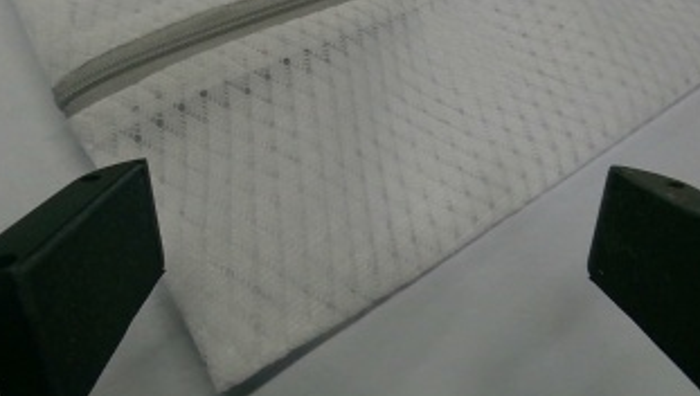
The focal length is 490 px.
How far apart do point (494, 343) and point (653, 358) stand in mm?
40

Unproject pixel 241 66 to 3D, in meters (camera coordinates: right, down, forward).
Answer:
(-0.032, -0.038, 0.141)

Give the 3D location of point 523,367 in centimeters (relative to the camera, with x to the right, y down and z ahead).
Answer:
(4.1, 4.0, 11.6)

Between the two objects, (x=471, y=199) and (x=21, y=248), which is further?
(x=471, y=199)

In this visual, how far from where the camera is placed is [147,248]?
3.41 inches

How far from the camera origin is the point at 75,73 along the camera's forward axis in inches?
5.17

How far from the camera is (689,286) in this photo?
76 millimetres

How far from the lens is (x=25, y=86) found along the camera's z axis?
135mm

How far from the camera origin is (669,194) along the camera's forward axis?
0.263 ft

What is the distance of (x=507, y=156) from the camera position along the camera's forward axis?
0.141 metres

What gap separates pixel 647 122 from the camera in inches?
6.09

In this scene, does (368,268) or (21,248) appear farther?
(368,268)

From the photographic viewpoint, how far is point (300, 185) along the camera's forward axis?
0.129 m

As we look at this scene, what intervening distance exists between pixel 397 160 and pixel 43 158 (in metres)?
0.094

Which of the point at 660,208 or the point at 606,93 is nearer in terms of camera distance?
the point at 660,208

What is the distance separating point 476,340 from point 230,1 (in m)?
0.122

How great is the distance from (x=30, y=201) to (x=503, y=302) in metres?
0.121
